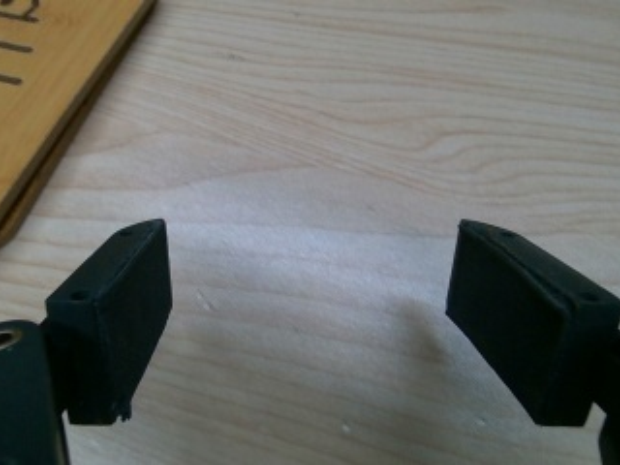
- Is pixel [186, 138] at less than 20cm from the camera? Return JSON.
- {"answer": true}
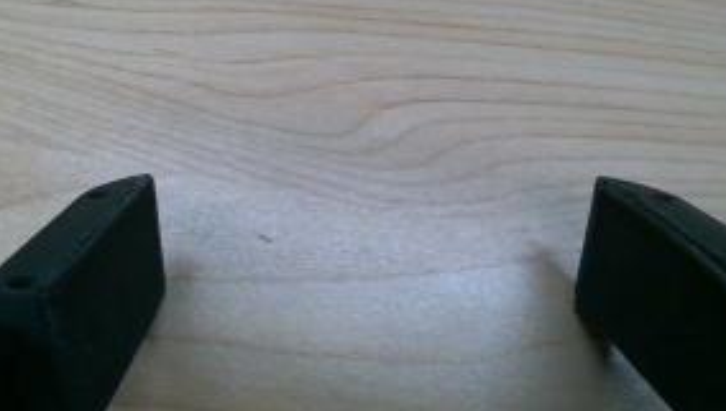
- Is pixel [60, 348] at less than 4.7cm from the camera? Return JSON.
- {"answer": false}
